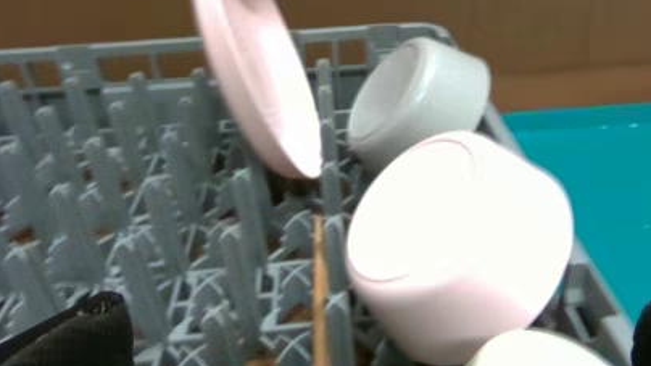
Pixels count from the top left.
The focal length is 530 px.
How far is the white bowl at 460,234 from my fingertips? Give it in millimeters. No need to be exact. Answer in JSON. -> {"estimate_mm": 128}
